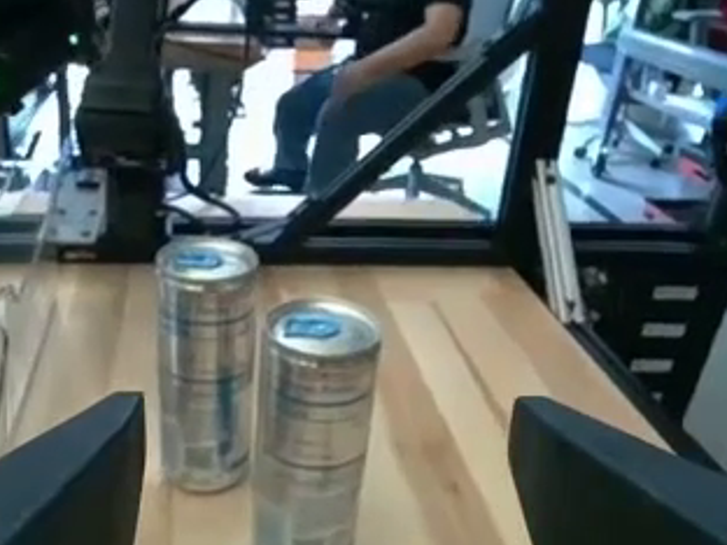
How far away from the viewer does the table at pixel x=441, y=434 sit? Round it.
0.50 m
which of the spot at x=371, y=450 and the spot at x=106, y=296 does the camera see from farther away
The spot at x=106, y=296
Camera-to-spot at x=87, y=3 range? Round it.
0.43 m
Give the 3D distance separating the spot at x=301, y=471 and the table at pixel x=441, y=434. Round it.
0.18 m
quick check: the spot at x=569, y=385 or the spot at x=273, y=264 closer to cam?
The spot at x=569, y=385
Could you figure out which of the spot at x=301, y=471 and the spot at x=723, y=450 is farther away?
The spot at x=723, y=450
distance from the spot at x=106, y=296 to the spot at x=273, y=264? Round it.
0.16 m
